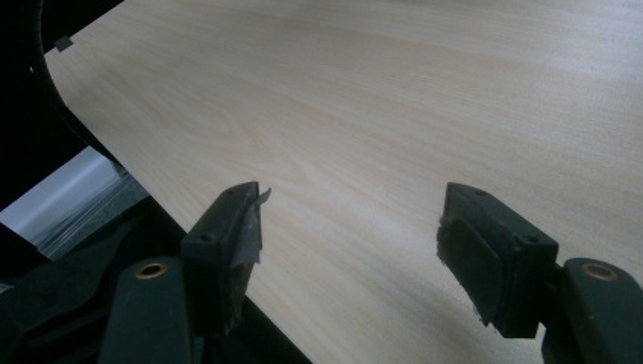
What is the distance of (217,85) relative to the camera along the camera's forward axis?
262mm

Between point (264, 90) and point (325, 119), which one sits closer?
point (325, 119)

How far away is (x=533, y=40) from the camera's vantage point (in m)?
0.190

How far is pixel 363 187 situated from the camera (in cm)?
16.5

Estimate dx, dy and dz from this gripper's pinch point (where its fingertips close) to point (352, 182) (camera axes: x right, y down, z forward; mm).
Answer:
(8, -8, 57)

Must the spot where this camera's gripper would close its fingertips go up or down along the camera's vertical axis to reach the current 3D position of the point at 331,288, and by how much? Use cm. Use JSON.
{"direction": "down", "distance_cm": 3.7}

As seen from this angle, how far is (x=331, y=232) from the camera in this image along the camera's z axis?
156 mm

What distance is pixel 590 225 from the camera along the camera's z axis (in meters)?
0.125

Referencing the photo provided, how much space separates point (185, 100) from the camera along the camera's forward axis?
0.862 feet

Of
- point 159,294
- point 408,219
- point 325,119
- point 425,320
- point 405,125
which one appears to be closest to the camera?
point 159,294

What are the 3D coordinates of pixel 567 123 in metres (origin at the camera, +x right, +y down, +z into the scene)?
(0.116, -0.028, 0.152)

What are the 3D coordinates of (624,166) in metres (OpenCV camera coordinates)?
(0.124, -0.007, 0.134)

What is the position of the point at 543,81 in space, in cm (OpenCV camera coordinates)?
(11.7, -5.3, 17.0)

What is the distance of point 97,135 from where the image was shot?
10.62 inches

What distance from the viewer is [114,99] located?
0.978ft

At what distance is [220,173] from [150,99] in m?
0.132

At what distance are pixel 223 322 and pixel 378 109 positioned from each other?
152 millimetres

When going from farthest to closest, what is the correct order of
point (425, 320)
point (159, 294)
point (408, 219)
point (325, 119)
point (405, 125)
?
point (325, 119)
point (405, 125)
point (408, 219)
point (425, 320)
point (159, 294)

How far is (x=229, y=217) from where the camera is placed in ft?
0.262

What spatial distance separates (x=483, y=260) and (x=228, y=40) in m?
0.297

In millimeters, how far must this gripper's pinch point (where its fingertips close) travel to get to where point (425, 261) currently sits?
48

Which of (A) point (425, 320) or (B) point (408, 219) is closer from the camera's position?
(A) point (425, 320)

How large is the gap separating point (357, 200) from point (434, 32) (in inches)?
5.43

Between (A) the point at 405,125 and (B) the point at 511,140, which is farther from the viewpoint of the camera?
(A) the point at 405,125

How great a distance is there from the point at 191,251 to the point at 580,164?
157mm

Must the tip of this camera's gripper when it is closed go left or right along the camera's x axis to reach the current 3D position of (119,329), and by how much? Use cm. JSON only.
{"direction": "left", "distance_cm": 4.2}
